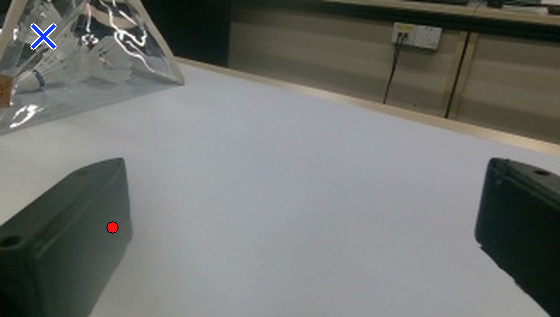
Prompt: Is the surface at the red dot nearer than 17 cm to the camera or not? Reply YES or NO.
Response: YES.

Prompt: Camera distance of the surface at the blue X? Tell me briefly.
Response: Roughly 34.9 cm from the viewpoint.

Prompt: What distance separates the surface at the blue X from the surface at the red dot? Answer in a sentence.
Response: That's roughly 35.9 cm.

